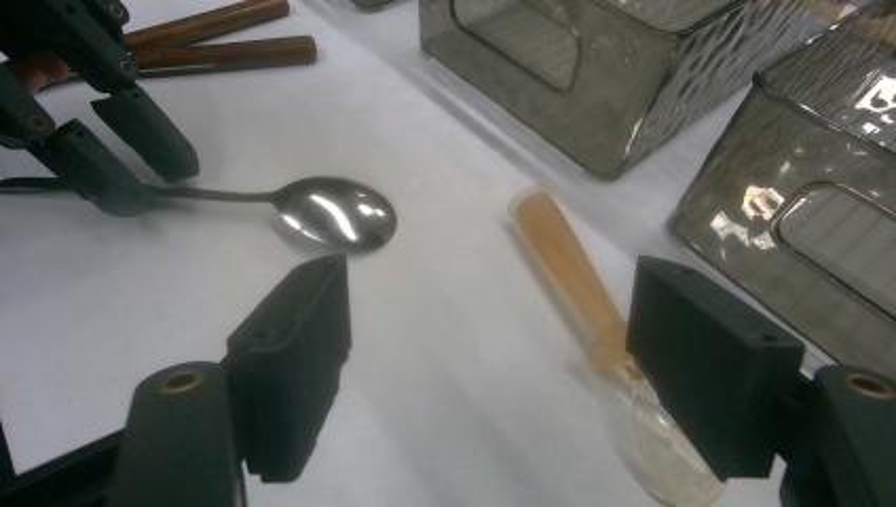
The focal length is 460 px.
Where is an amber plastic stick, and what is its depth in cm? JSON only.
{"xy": [548, 235], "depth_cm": 18.8}
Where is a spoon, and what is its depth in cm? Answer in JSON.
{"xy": [328, 205], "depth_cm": 19.8}
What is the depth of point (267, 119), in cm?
24.0
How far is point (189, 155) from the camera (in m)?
0.199
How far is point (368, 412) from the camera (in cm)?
15.7
